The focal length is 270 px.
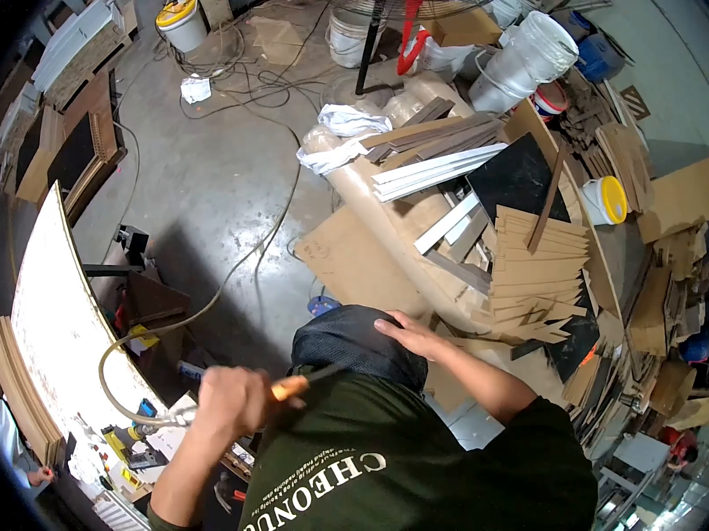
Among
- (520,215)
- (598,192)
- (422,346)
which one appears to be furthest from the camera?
(598,192)

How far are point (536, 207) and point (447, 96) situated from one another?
69.4cm

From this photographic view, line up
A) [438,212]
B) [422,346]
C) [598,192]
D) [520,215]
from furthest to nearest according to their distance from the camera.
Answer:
[598,192], [438,212], [520,215], [422,346]

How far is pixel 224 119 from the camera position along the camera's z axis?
1272mm

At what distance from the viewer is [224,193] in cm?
128.4

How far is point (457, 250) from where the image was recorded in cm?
93.0

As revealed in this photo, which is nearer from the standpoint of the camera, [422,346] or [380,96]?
[422,346]

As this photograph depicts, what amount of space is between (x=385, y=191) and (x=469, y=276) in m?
0.44

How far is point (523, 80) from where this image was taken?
3.024 feet

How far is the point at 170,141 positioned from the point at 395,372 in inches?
68.94

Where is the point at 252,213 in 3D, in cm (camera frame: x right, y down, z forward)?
(-51.0, -25.3, 127.5)

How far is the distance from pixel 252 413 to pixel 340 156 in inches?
36.72

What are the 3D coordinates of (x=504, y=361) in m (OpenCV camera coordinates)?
(0.645, 0.425, 1.010)

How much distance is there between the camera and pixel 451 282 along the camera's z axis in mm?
1004

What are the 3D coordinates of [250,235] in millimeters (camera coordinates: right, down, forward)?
(-508, -142, 1257)

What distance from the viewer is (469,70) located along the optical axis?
3.919 feet

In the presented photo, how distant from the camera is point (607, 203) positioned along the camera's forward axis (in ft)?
3.47

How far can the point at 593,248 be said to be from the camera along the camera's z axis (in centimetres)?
90.2

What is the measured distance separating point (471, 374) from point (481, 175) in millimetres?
691

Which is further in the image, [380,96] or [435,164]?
[380,96]

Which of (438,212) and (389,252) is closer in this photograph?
(438,212)

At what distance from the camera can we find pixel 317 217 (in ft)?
4.22

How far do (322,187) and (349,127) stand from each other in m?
0.39
